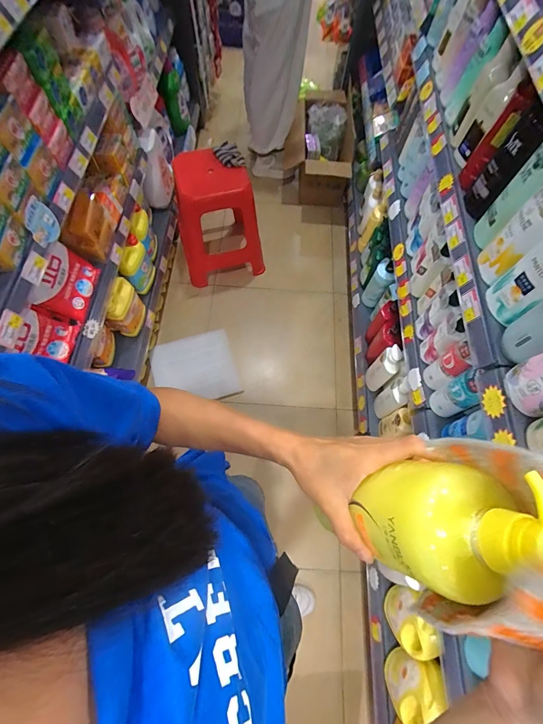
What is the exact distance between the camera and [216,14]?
1512 millimetres

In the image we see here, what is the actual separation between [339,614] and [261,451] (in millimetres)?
1129

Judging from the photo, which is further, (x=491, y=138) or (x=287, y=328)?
(x=287, y=328)

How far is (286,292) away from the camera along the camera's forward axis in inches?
65.84

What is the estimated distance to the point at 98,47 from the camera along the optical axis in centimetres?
94.7

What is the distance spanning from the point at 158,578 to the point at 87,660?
0.05m

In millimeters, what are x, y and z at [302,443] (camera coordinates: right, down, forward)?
(30, 80, 325)

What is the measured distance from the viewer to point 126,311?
1.23 metres

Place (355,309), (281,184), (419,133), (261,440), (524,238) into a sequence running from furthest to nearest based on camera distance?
(281,184) > (355,309) > (419,133) > (524,238) > (261,440)

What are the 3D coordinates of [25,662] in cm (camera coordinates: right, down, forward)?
(-11.2, 13.7, 15.1)

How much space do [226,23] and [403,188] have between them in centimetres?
172.4

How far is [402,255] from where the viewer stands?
110.3 cm

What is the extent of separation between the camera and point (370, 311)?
1.41 m

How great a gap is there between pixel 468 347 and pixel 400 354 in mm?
353

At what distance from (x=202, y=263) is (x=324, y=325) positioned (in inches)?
26.38

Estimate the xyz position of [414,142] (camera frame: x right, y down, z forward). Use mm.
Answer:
(469, -720, 1089)

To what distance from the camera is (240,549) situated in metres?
0.36

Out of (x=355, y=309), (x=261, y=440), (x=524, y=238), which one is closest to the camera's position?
(x=261, y=440)

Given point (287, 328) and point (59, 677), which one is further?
point (287, 328)

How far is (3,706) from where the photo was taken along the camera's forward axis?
0.14 metres

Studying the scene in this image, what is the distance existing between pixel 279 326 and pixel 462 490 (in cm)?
142.8

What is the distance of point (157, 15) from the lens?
1204mm

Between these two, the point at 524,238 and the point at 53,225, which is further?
the point at 53,225
